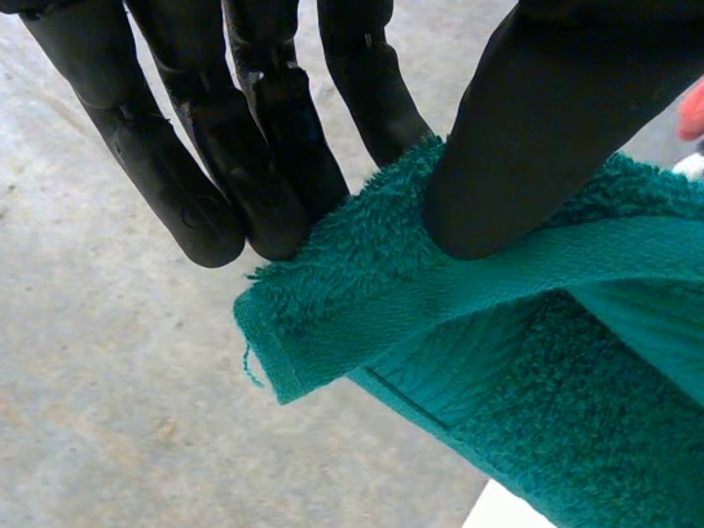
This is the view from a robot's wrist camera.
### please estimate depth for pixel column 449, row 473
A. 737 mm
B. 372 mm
A. 737 mm

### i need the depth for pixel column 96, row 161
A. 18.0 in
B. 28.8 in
B. 28.8 in

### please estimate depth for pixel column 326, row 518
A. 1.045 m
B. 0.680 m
B. 0.680 m

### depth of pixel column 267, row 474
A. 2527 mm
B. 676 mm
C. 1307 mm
B. 676 mm

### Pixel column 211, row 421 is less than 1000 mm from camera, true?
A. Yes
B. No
A. Yes

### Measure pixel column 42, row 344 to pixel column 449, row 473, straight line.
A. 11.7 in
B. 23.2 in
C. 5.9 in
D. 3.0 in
B. 23.2 in

